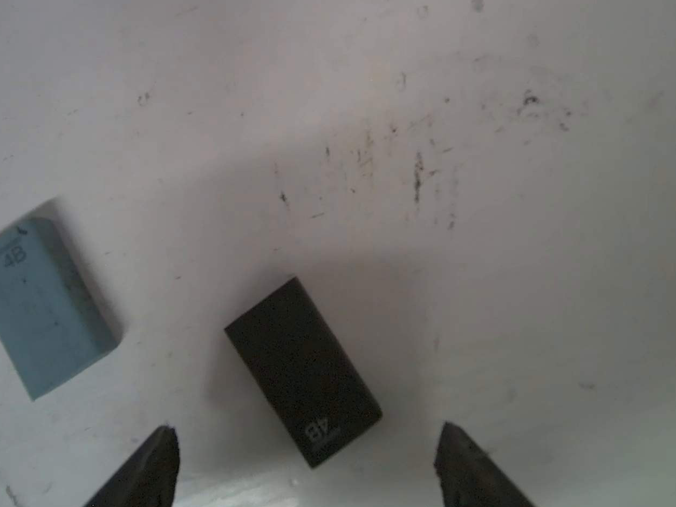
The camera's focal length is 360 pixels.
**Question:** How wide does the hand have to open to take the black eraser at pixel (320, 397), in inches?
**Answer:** 1.0 inches

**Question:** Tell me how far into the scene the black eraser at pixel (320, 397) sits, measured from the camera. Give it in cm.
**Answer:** 10.3 centimetres

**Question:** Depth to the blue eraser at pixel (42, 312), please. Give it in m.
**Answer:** 0.105 metres

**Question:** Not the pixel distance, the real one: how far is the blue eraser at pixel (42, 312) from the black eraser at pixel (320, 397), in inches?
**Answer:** 3.3 inches

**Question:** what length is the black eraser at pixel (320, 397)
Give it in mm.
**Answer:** 44 millimetres

